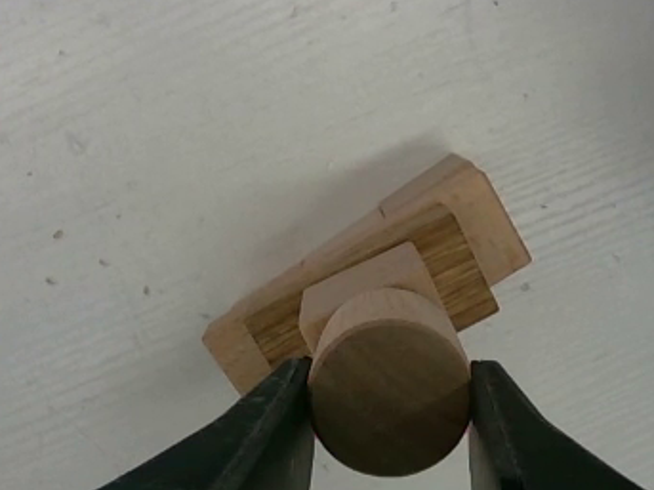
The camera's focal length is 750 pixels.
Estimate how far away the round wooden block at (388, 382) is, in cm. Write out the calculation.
Real size: about 2.8 cm
Edge pixels: (309, 382), (468, 382)
Apparent size = 468 - 309 = 159 px
Depth = focal length * real size / apparent size = 750 * 2.8 / 159 = 13.2 cm
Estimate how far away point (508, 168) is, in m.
0.243
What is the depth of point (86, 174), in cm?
22.9
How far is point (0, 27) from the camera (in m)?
0.216
